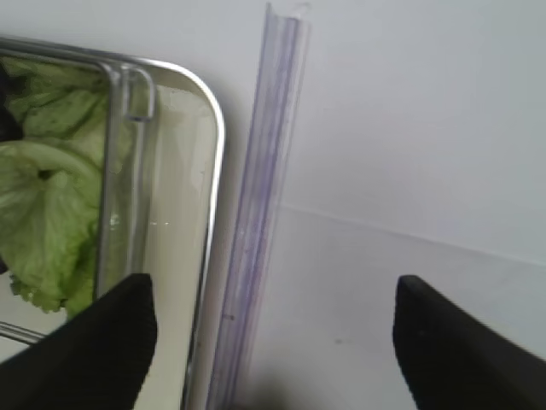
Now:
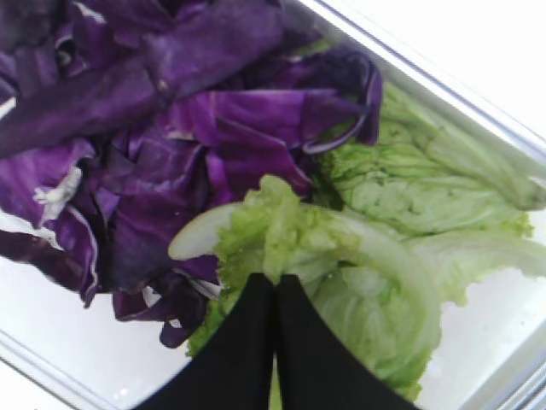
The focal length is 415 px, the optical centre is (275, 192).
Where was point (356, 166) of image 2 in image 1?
[22, 110]
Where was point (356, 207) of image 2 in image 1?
[27, 134]
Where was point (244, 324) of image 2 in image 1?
on the gripper
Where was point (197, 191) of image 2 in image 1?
out of view
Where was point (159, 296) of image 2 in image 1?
out of view
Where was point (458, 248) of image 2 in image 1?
[90, 133]
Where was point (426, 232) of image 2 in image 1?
[65, 130]
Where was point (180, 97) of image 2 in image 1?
out of view
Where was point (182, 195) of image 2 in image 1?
out of view
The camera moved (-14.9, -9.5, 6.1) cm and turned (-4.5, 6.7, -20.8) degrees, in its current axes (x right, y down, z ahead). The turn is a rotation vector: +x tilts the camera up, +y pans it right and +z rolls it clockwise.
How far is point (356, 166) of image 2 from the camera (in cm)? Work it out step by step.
In image 1: (22, 110)
Lens distortion: small
With the camera's turn undone = (22, 110) rotated by (4.5, -6.7, 20.8) degrees = (1, -36)
Disparity in x = 1 - 356 = -355 px
Pixels from centre = 1 - 275 = -274 px
Depth = (focal length * move right - pixels from centre * move ahead) / disparity = (415 * (-14.9) - (-274) * 6.1) / (-355) = (-6183.5 - (-1671.4)) / (-355) = -4512.1 / (-355) = 12.7 cm
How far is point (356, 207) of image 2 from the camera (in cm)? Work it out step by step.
In image 1: (27, 134)
Lens distortion: small
With the camera's turn undone = (27, 134) rotated by (4.5, -6.7, 20.8) degrees = (-2, -8)
Disparity in x = -2 - 356 = -358 px
Pixels from centre = -2 - 275 = -277 px
Depth = (focal length * move right - pixels from centre * move ahead) / disparity = (415 * (-14.9) - (-277) * 6.1) / (-358) = (-6183.5 - (-1689.7)) / (-358) = -4493.8 / (-358) = 12.6 cm
